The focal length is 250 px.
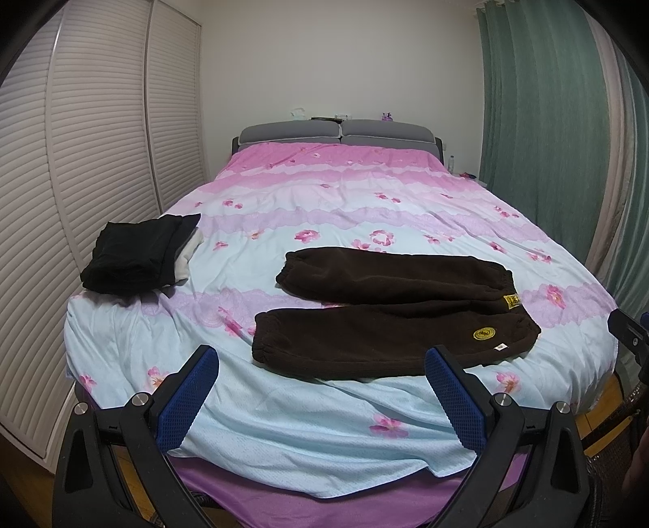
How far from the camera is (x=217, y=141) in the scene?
215.2 cm

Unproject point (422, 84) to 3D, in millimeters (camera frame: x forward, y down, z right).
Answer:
(1786, -1908, 1011)

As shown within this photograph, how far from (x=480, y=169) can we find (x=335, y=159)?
6.042ft

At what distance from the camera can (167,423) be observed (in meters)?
0.060

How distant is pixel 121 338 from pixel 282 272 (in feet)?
1.269

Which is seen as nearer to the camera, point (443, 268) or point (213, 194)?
point (443, 268)

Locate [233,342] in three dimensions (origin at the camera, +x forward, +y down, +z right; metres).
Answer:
(0.382, 0.108, -0.145)

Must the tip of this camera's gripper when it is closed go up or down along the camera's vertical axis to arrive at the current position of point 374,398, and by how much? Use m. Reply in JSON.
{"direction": "down", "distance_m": 0.115}

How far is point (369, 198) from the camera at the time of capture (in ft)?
2.798

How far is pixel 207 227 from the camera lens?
2.512ft

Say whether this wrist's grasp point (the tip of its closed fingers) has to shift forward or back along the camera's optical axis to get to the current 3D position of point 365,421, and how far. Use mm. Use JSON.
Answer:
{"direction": "forward", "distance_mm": 126}

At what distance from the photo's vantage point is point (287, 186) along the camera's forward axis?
0.996 metres

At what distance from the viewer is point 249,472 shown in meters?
0.207

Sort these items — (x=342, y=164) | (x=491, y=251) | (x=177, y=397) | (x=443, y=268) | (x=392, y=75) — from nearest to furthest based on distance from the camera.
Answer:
(x=177, y=397) < (x=443, y=268) < (x=491, y=251) < (x=342, y=164) < (x=392, y=75)

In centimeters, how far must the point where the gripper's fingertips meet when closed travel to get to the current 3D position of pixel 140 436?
10.0

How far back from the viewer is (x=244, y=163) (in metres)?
1.518

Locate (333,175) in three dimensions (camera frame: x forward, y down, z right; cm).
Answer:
(122.0, -52.1, 6.4)

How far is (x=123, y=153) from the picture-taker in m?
1.057

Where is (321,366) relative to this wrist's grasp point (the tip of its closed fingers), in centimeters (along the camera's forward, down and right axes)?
(18.9, 8.6, 0.1)

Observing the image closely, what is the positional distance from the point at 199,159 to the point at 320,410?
262.0cm

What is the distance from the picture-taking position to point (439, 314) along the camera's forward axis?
442mm

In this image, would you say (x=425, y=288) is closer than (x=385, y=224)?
Yes

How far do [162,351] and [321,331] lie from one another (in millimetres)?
293

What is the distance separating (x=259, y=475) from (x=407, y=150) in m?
2.019

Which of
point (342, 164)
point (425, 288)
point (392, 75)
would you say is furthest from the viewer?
point (392, 75)

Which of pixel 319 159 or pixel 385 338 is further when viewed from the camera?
pixel 319 159

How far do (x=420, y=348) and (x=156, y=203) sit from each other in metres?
1.940
